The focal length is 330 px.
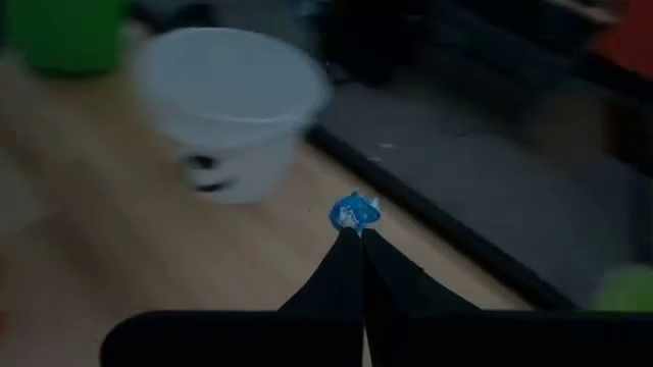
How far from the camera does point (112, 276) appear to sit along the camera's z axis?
25.4 cm

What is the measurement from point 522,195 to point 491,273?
1824 mm

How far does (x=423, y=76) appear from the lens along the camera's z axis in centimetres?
261.5

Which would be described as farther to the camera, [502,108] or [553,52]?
[502,108]

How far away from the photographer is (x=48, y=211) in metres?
0.276

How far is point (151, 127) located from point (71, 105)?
8.8cm

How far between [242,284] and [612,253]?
2197 millimetres

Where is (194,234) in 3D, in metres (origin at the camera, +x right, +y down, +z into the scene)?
(-0.121, 0.044, 0.296)

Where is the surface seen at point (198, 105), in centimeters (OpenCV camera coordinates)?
(-12.8, -7.9, 32.4)

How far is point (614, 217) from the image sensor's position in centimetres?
198.4

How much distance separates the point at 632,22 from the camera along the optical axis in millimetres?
2384

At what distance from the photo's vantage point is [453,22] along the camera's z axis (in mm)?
2498

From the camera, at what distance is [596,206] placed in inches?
79.42

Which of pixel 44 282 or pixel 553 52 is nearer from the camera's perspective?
pixel 44 282

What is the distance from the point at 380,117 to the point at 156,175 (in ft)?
6.072

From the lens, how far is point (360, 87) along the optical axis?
2.256m

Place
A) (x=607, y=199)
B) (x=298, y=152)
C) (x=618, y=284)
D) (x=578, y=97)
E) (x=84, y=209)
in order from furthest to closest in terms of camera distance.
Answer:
(x=578, y=97)
(x=607, y=199)
(x=298, y=152)
(x=84, y=209)
(x=618, y=284)

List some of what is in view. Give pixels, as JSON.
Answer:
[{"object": "small blue wrapped sweet", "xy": [355, 213]}]
